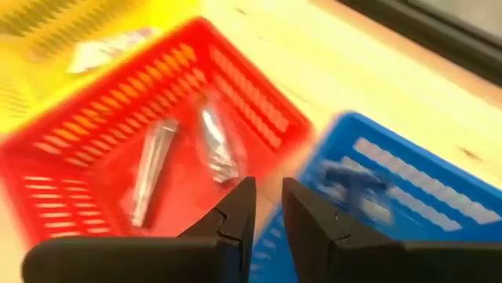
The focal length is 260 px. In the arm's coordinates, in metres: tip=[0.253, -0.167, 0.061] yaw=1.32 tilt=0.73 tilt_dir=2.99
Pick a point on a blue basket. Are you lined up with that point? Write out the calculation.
Blue basket: pixel (445, 204)
Going straight down, the gripper lands at: (274, 206)
Error right in the picture ≈ 0.097 m
Error up in the picture ≈ -0.003 m
Picture right, in the arm's axes = (cos(yaw), sin(yaw)) = (cos(1.32), sin(1.32)) = (0.248, 0.969)
Picture up, in the arm's axes = (-sin(yaw), cos(yaw)) = (-0.969, 0.248)
Move = error right × picture right + error up × picture up = 0.097 × (0.248, 0.969) + (-0.003) × (-0.969, 0.248) = (0.027, 0.093) m
Target = tip + move = (0.253, -0.167) + (0.027, 0.093) = (0.280, -0.074) m
Length of the move = √(0.027² + 0.093²) = 0.097 m
Lined up (within 0.02 m)? 0.097 ≥ 0.02, so no
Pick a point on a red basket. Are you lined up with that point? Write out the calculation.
Red basket: pixel (70, 156)
Going straight down, the gripper lands at: (274, 206)
Error right in the picture ≈ -0.141 m
Error up in the picture ≈ 0.032 m
Picture right, in the arm's axes = (cos(yaw), sin(yaw)) = (cos(1.32), sin(1.32)) = (0.248, 0.969)
Picture up, in the arm's axes = (-sin(yaw), cos(yaw)) = (-0.969, 0.248)
Move = error right × picture right + error up × picture up = -0.141 × (0.248, 0.969) + 0.032 × (-0.969, 0.248) = (-0.066, -0.129) m
Target = tip + move = (0.253, -0.167) + (-0.066, -0.129) = (0.187, -0.296) m
Length of the move = √((-0.066)² + (-0.129)²) = 0.145 m
Lined up (within 0.02 m)? 0.145 ≥ 0.02, so no
